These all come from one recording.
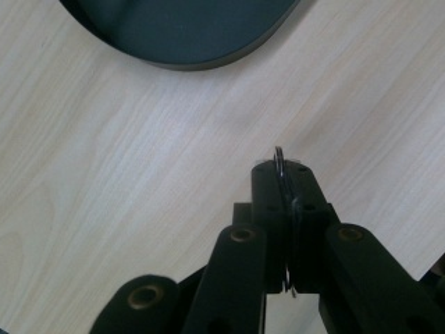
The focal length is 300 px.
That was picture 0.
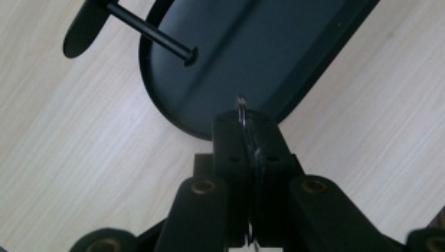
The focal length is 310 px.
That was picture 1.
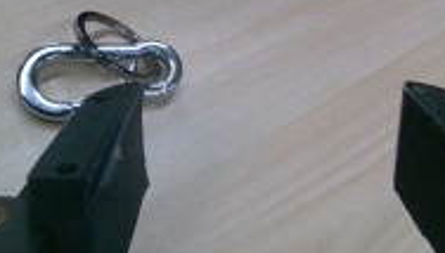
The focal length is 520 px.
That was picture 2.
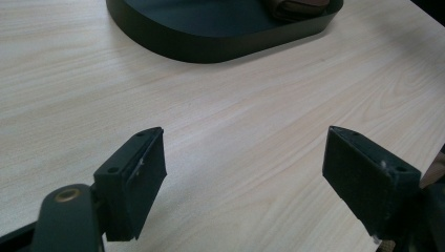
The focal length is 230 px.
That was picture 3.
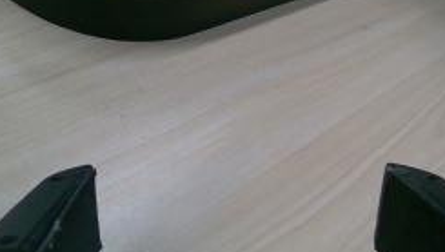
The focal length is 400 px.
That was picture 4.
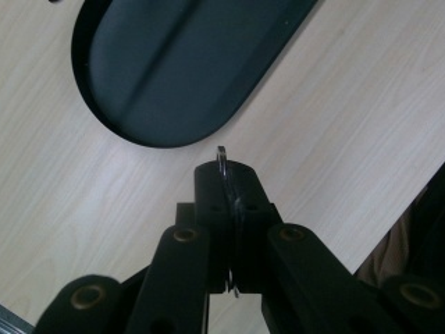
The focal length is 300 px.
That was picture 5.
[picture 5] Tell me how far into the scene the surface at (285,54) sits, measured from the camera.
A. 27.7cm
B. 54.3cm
A
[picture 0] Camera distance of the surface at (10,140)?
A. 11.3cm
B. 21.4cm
B
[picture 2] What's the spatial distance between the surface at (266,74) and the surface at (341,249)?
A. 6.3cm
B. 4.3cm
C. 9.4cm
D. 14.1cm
A
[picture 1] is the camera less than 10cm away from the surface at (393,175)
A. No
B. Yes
A
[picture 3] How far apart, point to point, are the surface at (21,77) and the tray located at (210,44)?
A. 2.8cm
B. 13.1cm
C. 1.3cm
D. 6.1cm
B
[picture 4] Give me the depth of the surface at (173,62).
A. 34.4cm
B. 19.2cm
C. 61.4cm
B
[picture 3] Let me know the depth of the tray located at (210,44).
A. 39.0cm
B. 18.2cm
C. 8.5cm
B
